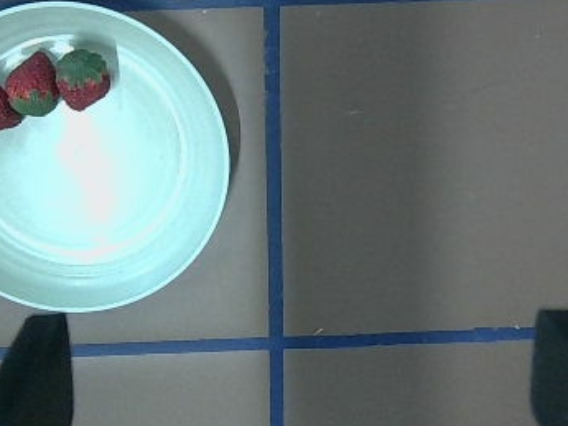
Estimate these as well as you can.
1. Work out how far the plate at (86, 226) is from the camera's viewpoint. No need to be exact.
50 cm
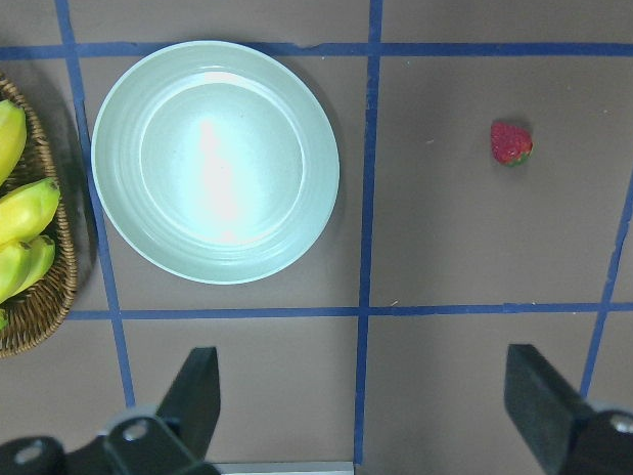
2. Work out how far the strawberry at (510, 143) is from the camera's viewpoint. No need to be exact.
38 cm
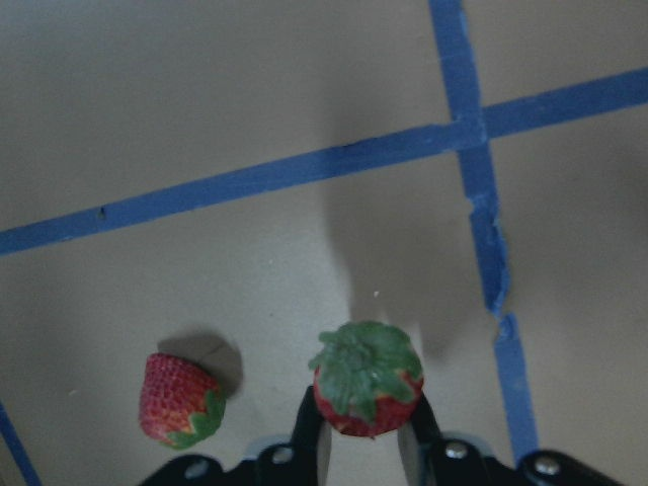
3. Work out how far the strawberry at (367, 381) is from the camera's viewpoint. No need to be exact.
13 cm
